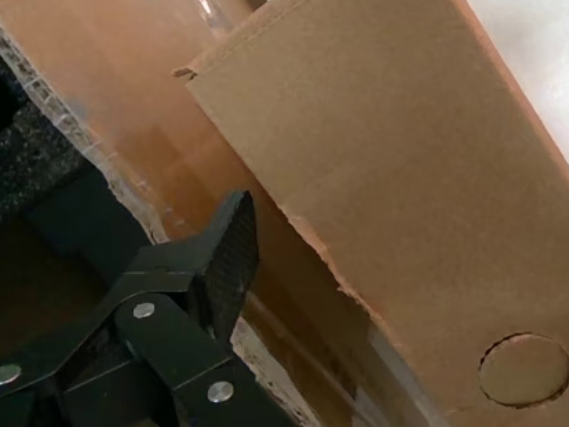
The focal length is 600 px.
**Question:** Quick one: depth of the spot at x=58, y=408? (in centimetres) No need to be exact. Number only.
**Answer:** 11

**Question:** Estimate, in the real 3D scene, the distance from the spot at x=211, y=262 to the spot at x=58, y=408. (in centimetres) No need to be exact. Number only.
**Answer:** 4

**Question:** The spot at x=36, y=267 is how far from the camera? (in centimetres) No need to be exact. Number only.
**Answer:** 43

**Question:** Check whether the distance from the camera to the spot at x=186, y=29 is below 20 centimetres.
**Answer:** nope

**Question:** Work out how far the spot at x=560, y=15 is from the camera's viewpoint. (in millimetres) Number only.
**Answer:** 313

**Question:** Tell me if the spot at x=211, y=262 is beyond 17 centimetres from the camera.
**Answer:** nope

